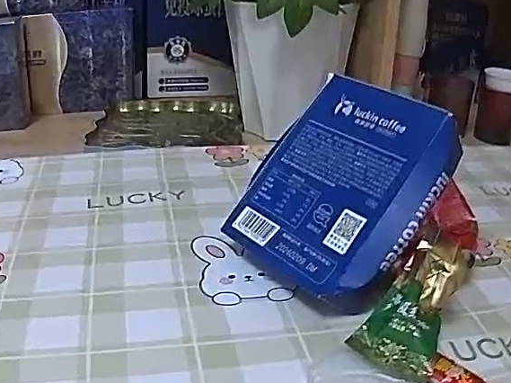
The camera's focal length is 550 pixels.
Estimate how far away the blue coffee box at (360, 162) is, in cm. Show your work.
Physical size ≈ 15.1 cm
Edge pixels: (288, 281), (402, 95)
Size in the image = √((402 − 288)² + (281 − 95)²) = 218 px
Depth = focal length × physical size / size in the image = 550 × 15.1 / 218 = 38.1 cm
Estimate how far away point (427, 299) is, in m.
0.332
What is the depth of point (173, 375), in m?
0.312
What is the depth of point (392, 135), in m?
0.358
